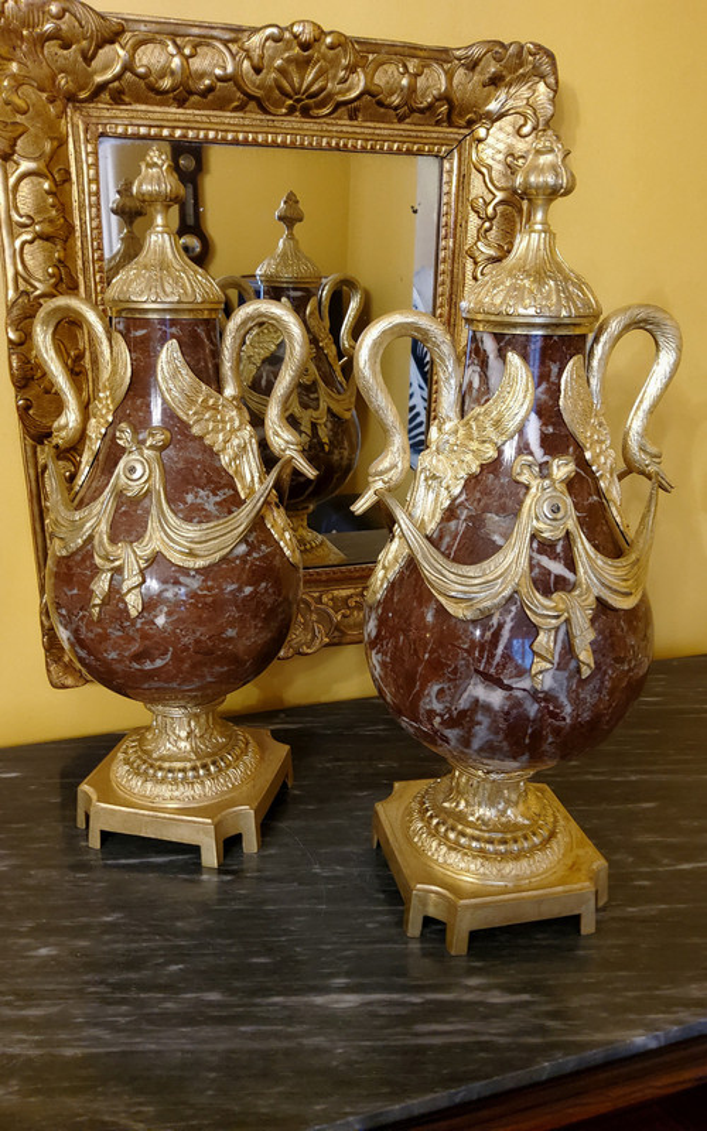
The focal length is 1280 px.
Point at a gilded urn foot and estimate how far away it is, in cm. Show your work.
Location: (487, 863)
Opposite edges: (374, 843), (605, 885)
Size in pixels = √((605 - 374)² + (885 - 843)²) = 235 px
Actual size ≈ 15.6 cm
Distance = focal length × actual size / size in pixels = 1280 × 15.6 / 235 = 85.0 cm
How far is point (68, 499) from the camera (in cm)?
87.4
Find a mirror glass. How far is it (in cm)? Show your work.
Location: (337, 239)
Opposite edges: (252, 146), (422, 443)
Size in pixels = √((422 - 252)² + (443 - 146)²) = 342 px
Actual size ≈ 26.5 cm
Distance = focal length × actual size / size in pixels = 1280 × 26.5 / 342 = 99.2 cm
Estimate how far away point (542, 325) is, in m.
0.766
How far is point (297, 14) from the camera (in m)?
0.959
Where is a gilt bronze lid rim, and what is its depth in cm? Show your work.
Location: (164, 310)
Opposite edges: (108, 308), (222, 310)
Size in pixels = √((222 - 108)² + (310 - 308)²) = 114 px
Actual size ≈ 7.4 cm
Distance = focal length × actual size / size in pixels = 1280 × 7.4 / 114 = 83.1 cm
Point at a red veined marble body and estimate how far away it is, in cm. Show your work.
Location: (492, 649)
Opposite edges: (492, 768), (530, 335)
Size in pixels = √((530 - 492)² + (768 - 335)²) = 435 px
Actual size ≈ 26.5 cm
Distance = focal length × actual size / size in pixels = 1280 × 26.5 / 435 = 78.0 cm
